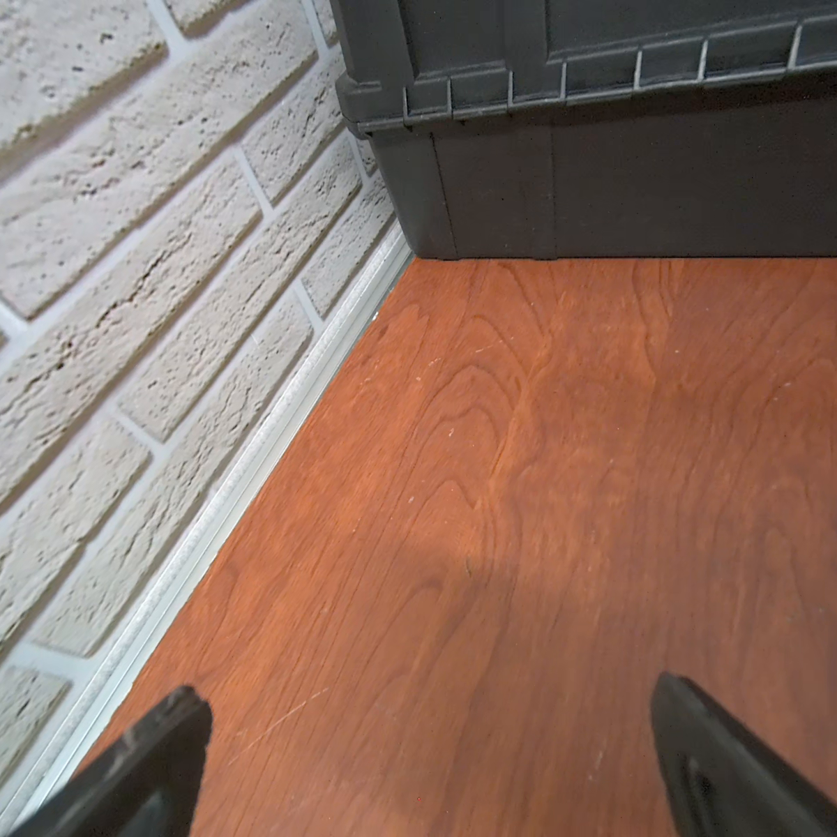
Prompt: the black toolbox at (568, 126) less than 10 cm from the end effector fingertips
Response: no

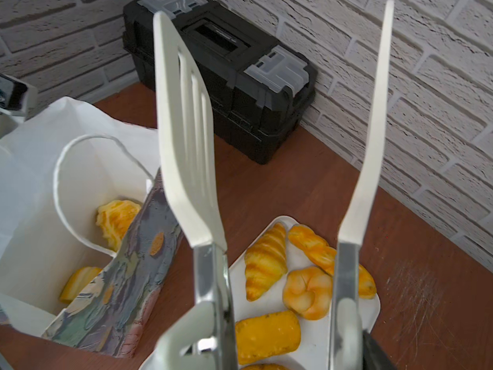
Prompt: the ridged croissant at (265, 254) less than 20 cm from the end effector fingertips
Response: no

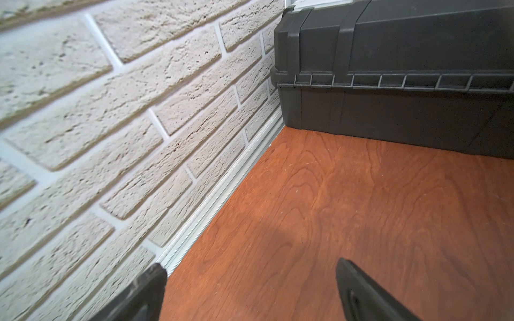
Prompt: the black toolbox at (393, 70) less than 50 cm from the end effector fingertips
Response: yes

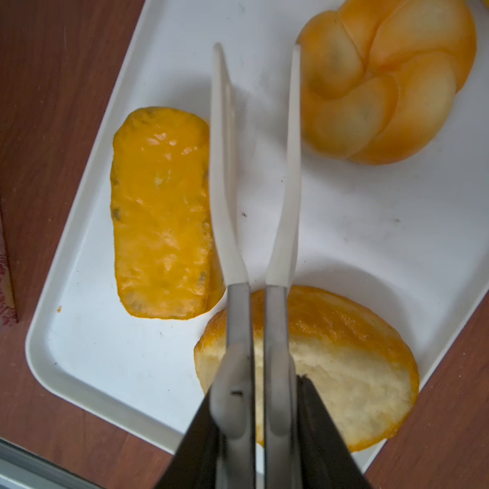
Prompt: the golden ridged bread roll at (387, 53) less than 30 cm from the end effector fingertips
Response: yes

